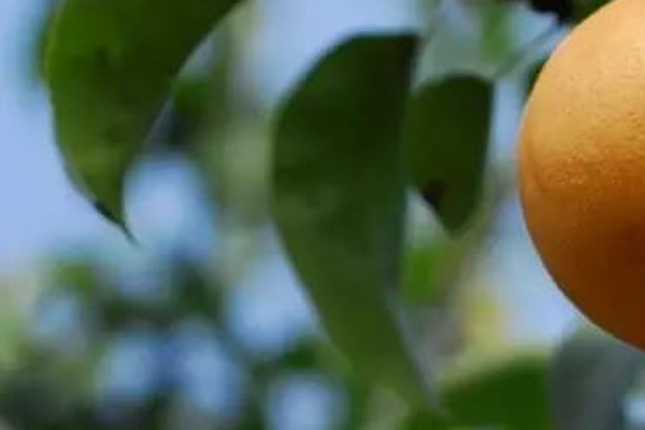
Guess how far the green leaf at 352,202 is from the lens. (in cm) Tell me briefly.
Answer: That's 74.6 centimeters.
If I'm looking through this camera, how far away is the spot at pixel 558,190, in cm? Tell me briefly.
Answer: 57.6 centimeters, roughly.
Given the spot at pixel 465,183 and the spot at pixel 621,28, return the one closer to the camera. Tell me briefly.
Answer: The spot at pixel 621,28 sits closer.
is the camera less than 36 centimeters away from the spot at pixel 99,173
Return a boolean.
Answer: False
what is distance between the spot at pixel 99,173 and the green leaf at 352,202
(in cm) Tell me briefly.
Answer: It's about 9.5 centimeters.
